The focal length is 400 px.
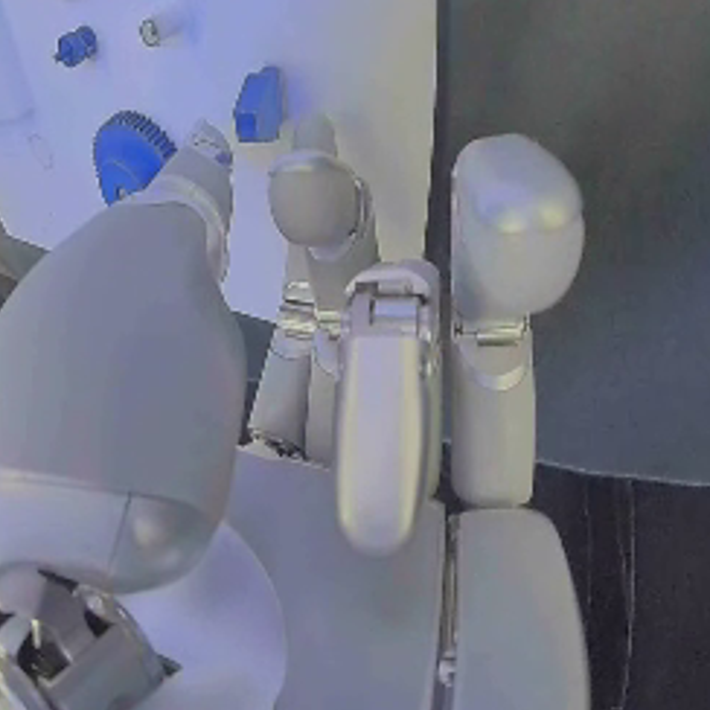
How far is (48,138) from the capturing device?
177 millimetres

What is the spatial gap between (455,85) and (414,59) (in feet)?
0.056

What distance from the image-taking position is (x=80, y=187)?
7.81 inches

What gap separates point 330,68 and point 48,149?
0.656 feet

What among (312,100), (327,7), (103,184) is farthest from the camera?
(103,184)

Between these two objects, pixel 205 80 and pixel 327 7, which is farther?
pixel 205 80

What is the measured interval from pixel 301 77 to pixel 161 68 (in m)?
0.065

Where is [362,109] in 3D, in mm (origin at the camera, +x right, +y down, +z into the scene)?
(5, -68, 129)

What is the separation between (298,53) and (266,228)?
72 millimetres

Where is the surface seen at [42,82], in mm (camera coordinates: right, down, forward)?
(-172, -118, 148)

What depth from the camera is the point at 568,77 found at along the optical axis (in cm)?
11.1

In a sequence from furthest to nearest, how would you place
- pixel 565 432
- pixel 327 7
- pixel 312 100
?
pixel 565 432 → pixel 312 100 → pixel 327 7

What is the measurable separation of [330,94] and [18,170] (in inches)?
10.13

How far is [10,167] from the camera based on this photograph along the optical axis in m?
0.207

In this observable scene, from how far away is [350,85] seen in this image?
124 millimetres

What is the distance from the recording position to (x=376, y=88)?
0.123m

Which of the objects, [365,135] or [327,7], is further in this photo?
[365,135]

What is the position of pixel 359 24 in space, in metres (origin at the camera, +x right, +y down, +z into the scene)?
(0.006, -0.084, 0.109)

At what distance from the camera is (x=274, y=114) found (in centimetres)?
12.5

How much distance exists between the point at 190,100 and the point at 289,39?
0.177 ft

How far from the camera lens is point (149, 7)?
0.114 metres

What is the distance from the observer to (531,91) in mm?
117

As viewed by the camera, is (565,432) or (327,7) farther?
(565,432)
